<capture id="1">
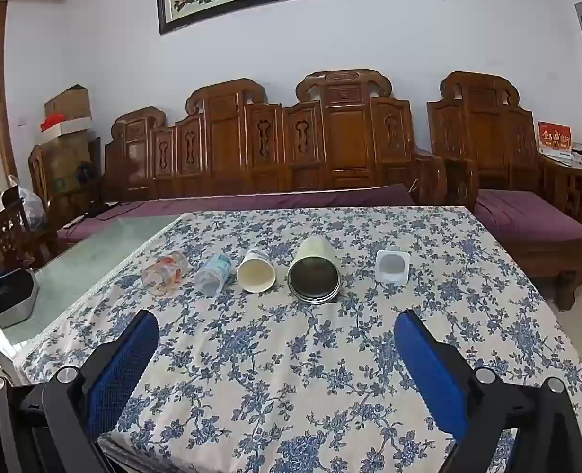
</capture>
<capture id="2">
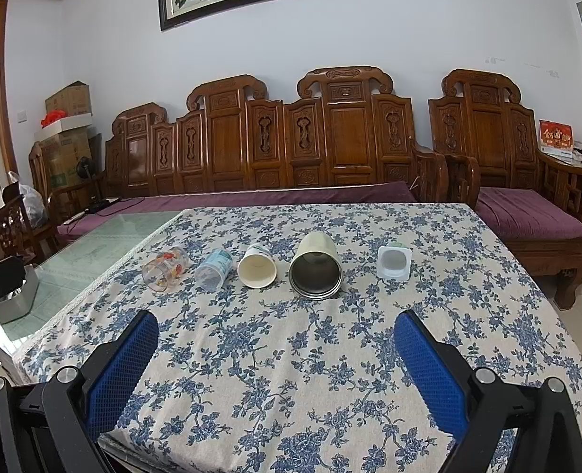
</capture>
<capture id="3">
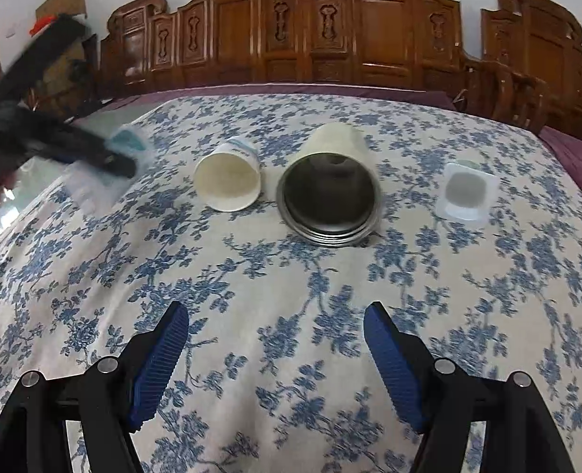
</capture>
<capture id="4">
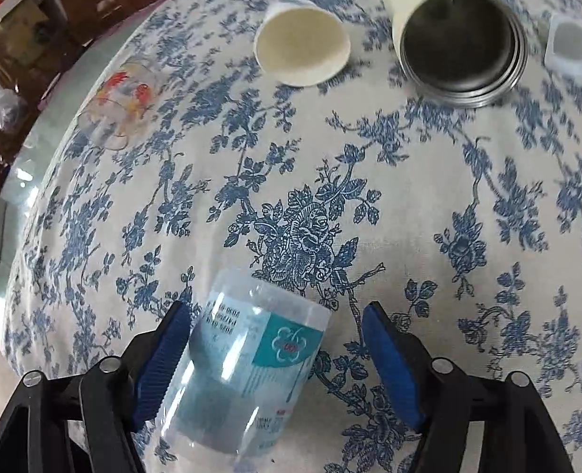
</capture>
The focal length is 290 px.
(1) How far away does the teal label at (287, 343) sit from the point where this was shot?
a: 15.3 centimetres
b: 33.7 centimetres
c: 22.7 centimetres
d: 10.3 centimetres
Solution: d
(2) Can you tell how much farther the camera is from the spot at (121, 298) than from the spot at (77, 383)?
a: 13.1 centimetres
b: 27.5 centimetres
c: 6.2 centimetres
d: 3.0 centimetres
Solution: a
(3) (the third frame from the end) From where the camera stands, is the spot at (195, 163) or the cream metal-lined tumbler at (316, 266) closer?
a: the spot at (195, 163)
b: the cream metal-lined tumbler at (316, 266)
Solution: b
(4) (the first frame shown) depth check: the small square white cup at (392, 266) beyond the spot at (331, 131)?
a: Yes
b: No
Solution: b
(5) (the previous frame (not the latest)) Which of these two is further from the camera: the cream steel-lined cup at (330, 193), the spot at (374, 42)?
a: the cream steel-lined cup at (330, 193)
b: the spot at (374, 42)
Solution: b
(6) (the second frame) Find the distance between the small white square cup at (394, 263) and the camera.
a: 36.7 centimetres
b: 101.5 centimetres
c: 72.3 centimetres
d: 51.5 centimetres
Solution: d
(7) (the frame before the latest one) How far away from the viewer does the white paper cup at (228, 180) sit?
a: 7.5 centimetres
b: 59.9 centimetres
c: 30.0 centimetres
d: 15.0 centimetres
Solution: c
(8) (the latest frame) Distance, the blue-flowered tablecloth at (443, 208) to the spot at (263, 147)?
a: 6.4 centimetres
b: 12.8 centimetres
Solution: b
